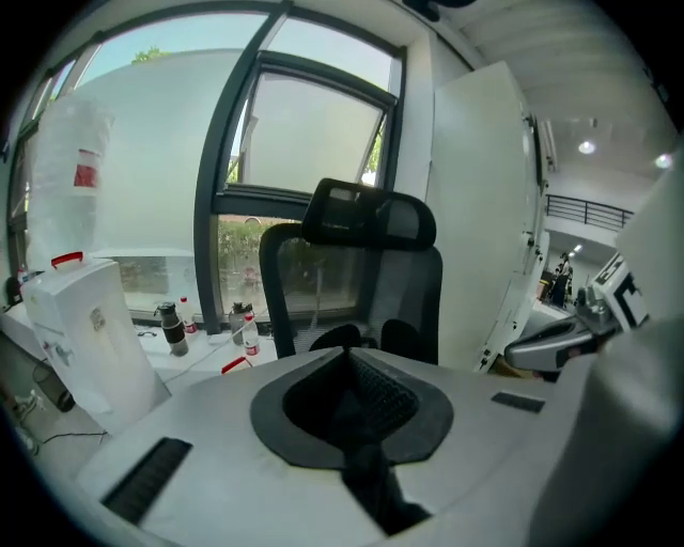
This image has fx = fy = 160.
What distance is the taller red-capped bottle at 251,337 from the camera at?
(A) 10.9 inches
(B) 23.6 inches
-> (B)
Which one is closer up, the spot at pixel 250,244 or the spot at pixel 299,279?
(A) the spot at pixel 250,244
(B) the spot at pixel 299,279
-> (B)
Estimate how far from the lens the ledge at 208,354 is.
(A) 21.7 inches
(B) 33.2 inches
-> (A)
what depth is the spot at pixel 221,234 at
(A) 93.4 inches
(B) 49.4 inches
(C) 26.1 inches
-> (C)
